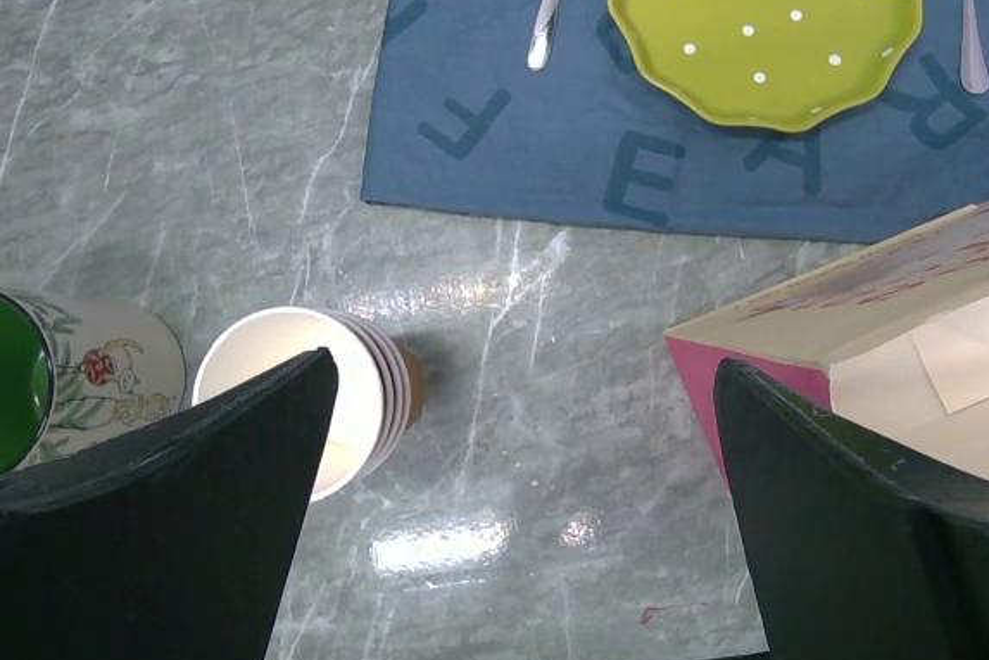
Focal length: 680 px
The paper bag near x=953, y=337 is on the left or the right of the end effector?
right
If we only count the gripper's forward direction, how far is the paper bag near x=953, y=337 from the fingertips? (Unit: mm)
162
